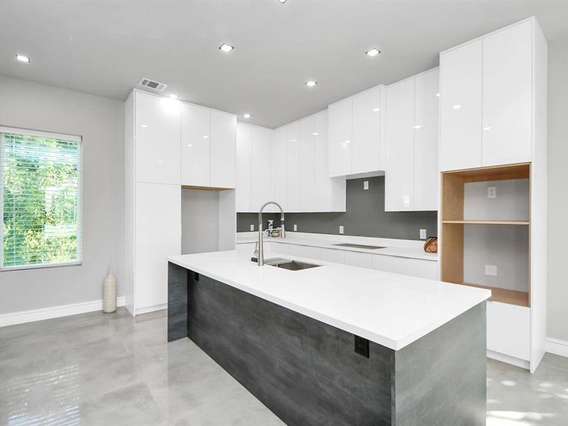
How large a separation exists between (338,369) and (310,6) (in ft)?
8.07

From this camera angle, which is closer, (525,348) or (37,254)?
(525,348)

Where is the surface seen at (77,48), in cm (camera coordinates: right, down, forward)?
(-191, -153, 290)

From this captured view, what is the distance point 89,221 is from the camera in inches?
158

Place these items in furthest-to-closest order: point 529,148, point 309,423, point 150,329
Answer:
point 150,329
point 529,148
point 309,423

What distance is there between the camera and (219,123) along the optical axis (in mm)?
4596

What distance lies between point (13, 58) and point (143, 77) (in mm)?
1148

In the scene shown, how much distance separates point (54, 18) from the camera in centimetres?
246

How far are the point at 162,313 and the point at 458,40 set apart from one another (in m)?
4.39

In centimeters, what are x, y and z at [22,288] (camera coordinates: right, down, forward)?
(-303, 88, 364)

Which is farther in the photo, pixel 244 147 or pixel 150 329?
pixel 244 147

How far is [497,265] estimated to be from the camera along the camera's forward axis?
9.65ft

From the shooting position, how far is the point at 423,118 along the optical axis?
3256 millimetres

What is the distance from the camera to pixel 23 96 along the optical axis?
11.9 feet

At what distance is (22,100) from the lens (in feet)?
11.9

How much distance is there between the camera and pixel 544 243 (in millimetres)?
2634

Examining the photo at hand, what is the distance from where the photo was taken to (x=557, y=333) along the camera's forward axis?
8.63 feet

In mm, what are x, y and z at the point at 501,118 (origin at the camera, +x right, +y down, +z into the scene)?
(1814, -783, 2440)

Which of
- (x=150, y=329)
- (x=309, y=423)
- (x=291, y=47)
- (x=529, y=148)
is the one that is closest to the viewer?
(x=309, y=423)

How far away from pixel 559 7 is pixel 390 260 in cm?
253

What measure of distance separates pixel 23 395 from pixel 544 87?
477 centimetres

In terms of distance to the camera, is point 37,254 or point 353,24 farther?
point 37,254

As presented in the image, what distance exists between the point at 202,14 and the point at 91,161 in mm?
2649
